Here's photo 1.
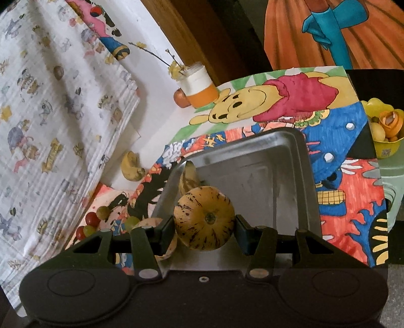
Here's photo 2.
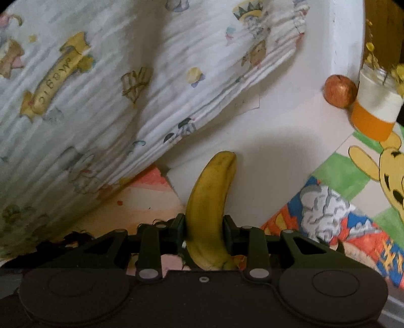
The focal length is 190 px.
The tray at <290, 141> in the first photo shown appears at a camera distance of 8.2 inches.
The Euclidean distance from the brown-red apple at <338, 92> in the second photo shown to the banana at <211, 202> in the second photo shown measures 11.5 inches.
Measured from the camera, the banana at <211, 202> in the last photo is 5.3 inches away.
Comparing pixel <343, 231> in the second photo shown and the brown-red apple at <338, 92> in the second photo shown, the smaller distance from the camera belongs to pixel <343, 231> in the second photo shown.
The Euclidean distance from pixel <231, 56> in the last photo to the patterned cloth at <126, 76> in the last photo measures 3.7 inches.
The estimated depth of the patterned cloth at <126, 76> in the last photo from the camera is 4.6 inches.
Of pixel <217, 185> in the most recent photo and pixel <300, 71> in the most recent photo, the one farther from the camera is pixel <300, 71> in the most recent photo.
